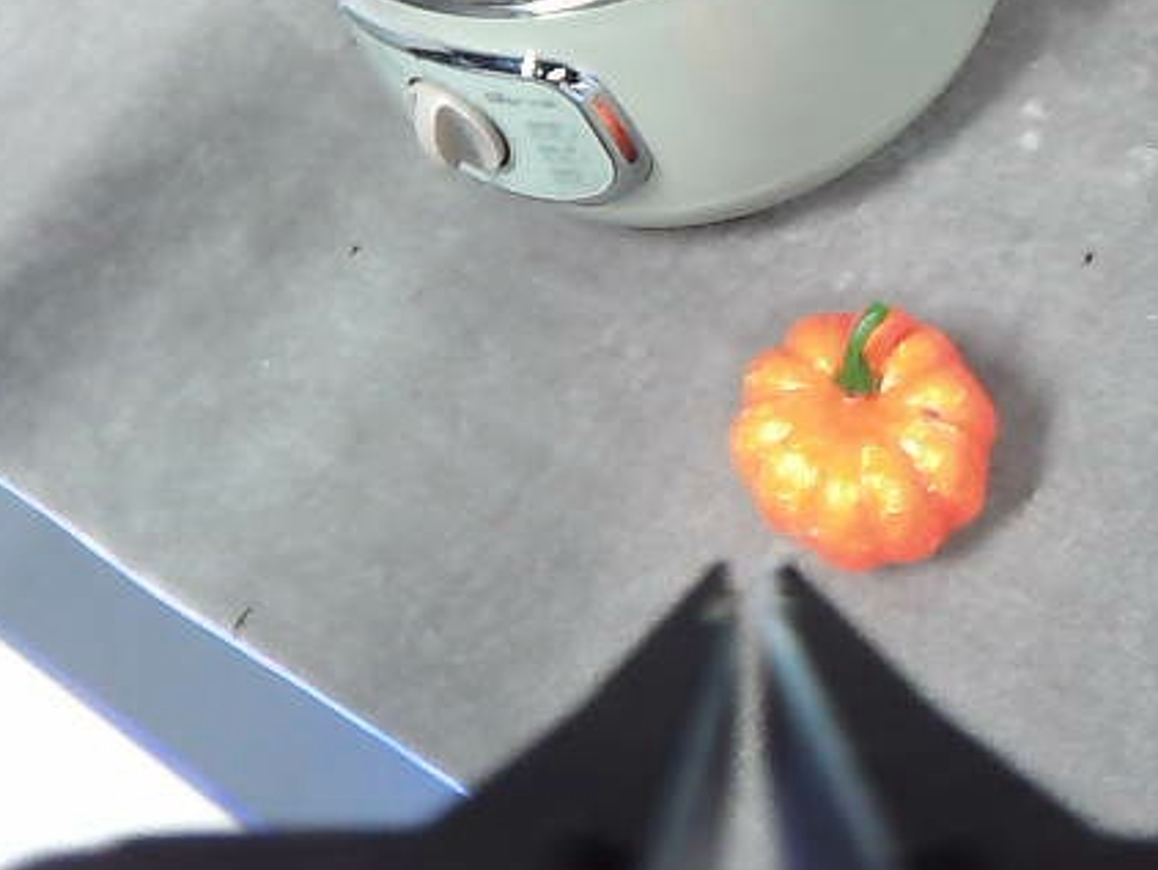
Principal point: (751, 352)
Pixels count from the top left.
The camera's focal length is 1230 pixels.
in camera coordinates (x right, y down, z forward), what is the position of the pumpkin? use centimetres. [3.3, 2.6, 36.5]
